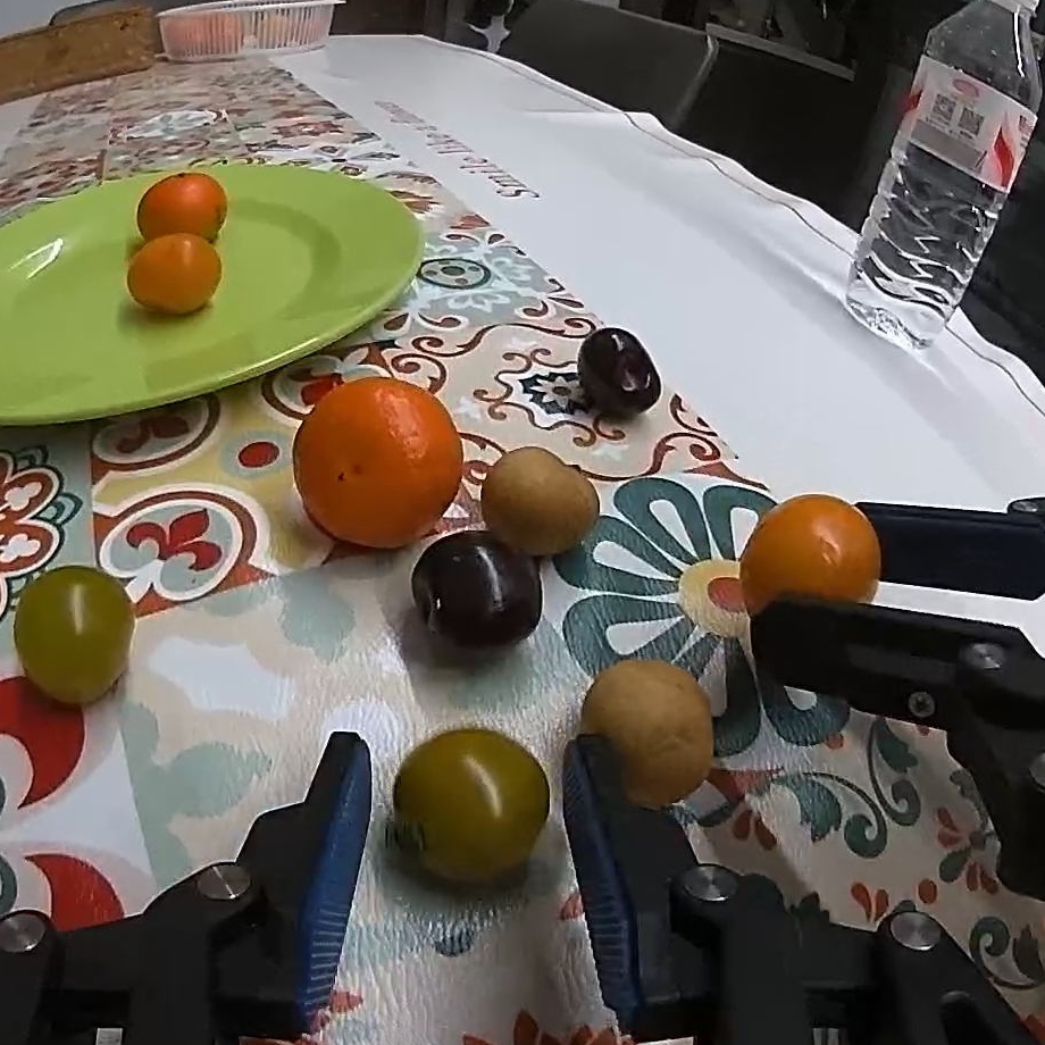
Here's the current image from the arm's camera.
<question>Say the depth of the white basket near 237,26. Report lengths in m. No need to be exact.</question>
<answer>0.67</answer>
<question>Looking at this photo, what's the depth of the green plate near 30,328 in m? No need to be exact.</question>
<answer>0.22</answer>
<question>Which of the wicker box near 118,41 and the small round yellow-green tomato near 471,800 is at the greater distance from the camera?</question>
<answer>wicker box</answer>
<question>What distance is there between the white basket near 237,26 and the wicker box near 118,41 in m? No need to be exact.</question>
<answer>0.16</answer>
